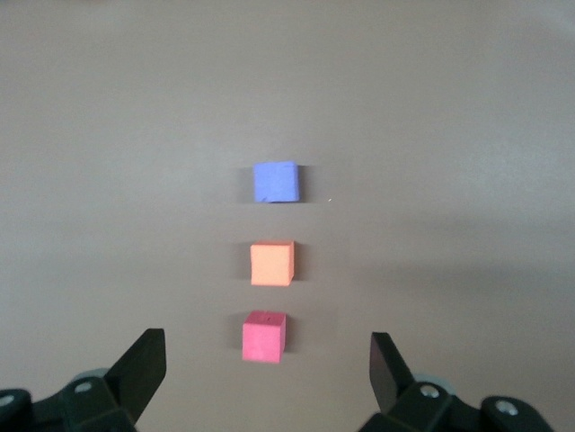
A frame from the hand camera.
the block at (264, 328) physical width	6.7 centimeters.
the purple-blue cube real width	6.5 centimeters.
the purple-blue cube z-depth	52.4 centimeters.
